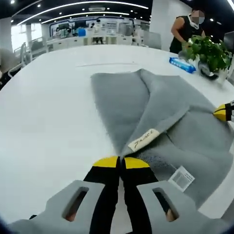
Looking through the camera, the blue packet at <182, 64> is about 0.451 m away.
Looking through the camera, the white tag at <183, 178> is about 0.097 m away.
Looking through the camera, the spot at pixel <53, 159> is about 0.118 m away.
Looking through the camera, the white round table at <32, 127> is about 0.150 m away.
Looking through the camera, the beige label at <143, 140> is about 0.124 m away.
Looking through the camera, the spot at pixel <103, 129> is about 0.162 m away.
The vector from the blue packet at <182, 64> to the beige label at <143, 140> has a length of 0.576 m.
